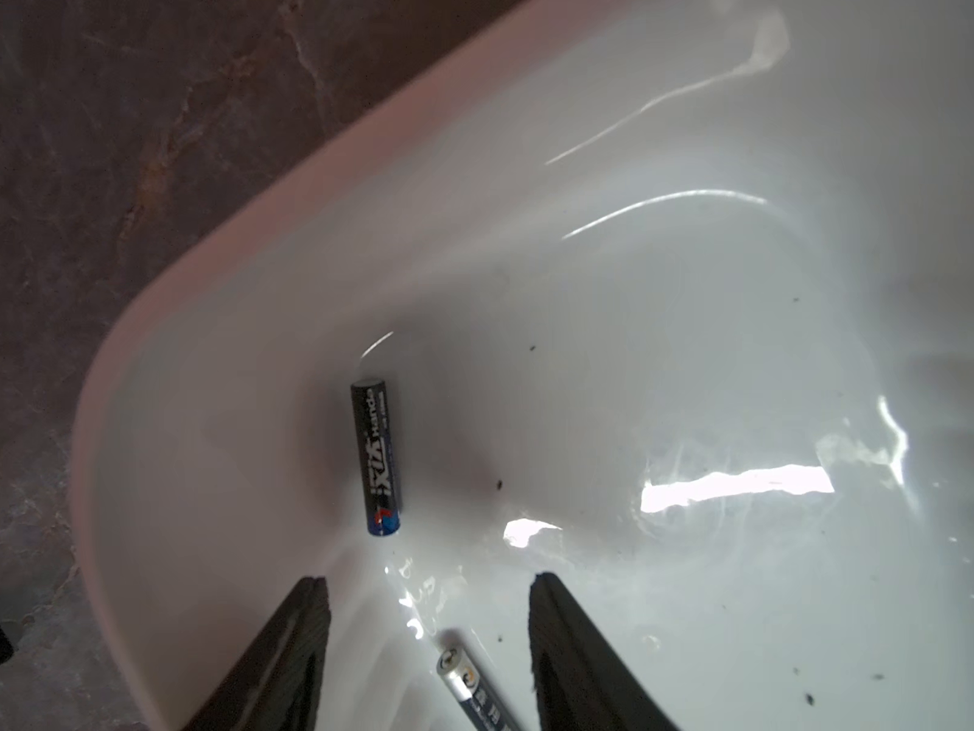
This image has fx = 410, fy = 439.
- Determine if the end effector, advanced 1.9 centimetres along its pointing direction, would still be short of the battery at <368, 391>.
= Yes
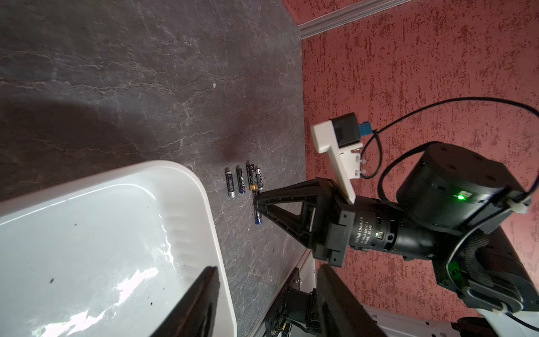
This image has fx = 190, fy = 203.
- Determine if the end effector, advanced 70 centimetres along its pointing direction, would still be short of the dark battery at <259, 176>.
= No
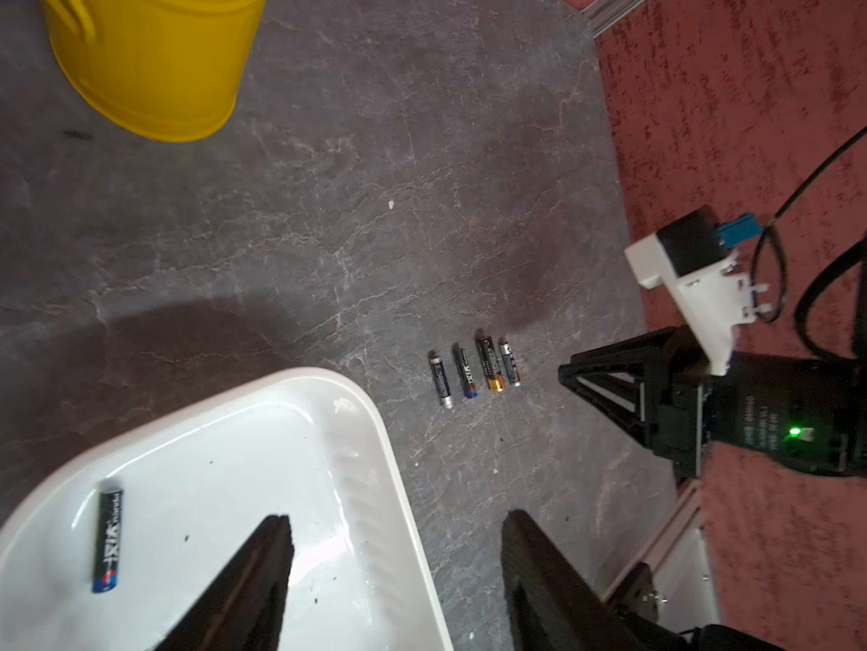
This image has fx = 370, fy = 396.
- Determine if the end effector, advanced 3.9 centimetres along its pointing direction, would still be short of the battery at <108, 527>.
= Yes
